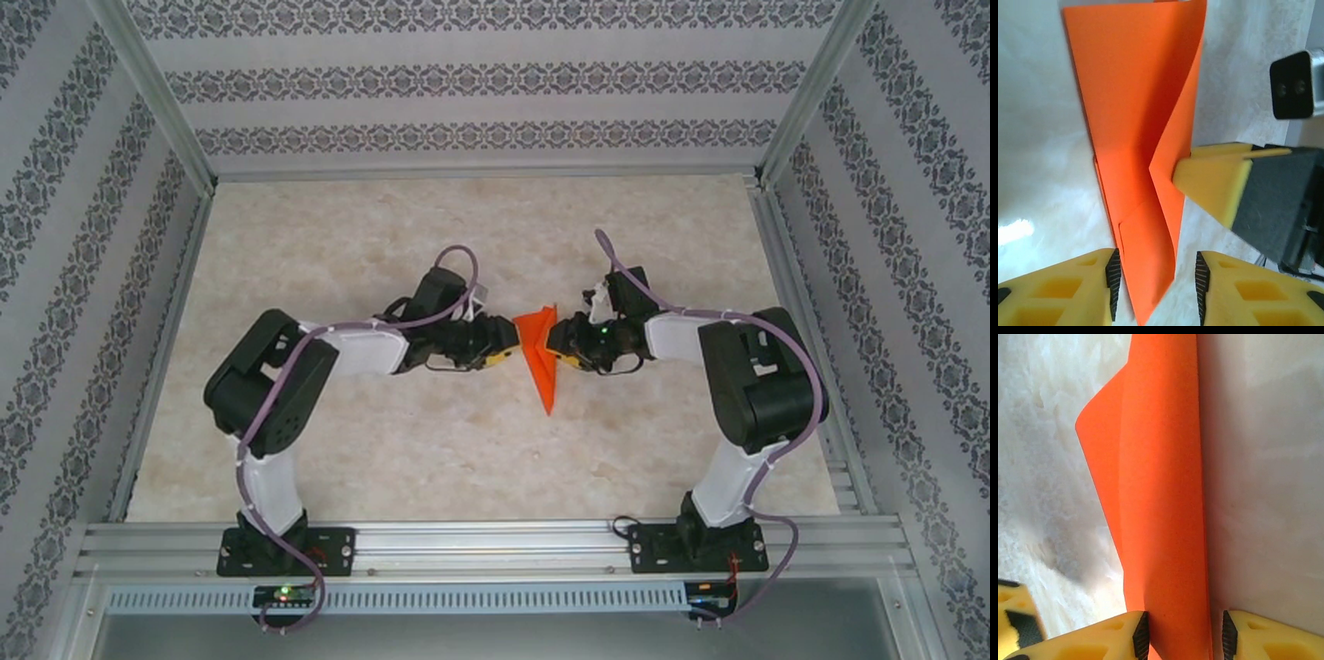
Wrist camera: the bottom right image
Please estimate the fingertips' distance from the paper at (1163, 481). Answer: About 1.9in.
